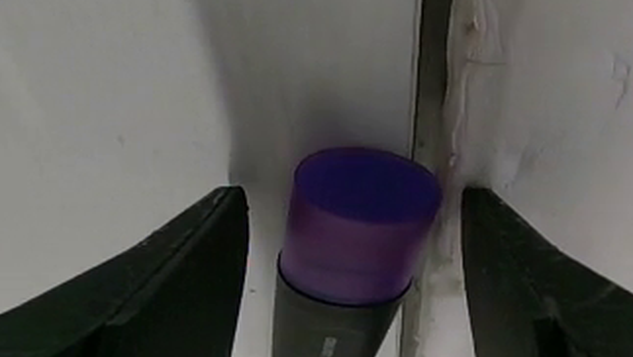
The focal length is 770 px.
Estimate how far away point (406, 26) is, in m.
0.118
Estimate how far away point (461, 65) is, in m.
0.122
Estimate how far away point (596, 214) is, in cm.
15.1
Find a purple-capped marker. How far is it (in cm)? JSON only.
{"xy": [365, 206], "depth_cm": 12.9}
